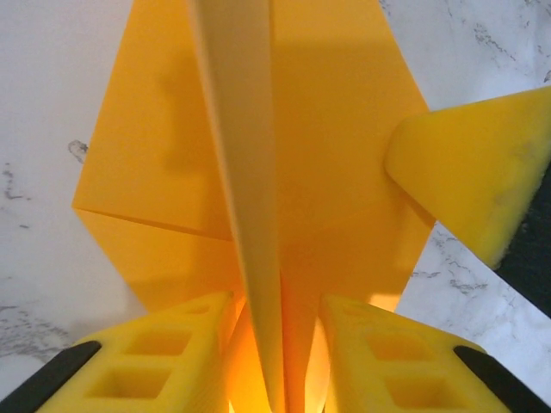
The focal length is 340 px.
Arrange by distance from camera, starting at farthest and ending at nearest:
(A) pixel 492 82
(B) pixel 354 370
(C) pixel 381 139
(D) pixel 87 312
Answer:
(A) pixel 492 82 → (C) pixel 381 139 → (D) pixel 87 312 → (B) pixel 354 370

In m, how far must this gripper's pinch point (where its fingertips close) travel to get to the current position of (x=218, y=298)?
0.020

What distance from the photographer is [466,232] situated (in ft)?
0.219

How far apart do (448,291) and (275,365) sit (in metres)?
0.096

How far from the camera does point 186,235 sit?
8.9cm

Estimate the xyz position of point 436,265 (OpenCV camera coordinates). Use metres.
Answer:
(0.069, 0.026, 0.142)

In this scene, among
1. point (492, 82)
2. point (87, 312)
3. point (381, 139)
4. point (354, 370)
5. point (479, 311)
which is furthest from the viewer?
point (479, 311)

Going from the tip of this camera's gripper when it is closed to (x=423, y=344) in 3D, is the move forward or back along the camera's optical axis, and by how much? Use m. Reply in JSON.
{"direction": "back", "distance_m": 0.030}

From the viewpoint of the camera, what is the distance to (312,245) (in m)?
0.103

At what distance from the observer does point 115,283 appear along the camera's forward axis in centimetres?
8.4

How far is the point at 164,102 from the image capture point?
0.268 feet

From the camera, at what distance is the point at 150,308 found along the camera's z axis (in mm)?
89

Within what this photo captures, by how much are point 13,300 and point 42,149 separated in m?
0.034

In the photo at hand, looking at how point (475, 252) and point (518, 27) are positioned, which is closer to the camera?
point (475, 252)

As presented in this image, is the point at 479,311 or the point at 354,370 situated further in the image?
the point at 479,311

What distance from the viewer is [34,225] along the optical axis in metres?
0.074

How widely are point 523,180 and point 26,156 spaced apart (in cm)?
9.8

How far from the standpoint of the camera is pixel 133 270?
0.085 meters

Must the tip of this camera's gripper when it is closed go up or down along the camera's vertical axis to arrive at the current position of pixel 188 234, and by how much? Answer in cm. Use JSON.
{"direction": "up", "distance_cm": 2.2}

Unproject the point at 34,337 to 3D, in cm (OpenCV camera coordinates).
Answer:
(-5.6, 3.1, 7.7)

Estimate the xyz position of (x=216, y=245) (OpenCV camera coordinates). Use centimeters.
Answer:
(-1.6, 1.1, 9.3)

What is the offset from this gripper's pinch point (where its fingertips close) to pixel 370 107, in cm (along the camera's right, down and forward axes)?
(2.9, -6.0, 0.9)

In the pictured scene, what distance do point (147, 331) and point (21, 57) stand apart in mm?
62

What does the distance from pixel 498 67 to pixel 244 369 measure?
6.01 inches

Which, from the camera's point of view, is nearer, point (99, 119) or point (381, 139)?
point (99, 119)

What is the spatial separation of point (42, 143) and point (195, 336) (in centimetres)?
5.3

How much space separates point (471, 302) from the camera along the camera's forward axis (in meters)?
0.158
